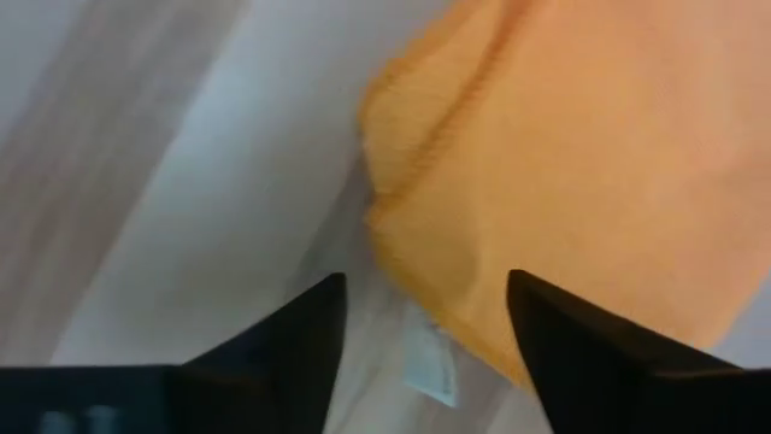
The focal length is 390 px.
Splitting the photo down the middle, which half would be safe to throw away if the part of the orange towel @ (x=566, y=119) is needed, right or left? Left
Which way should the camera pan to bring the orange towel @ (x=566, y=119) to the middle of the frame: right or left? Right
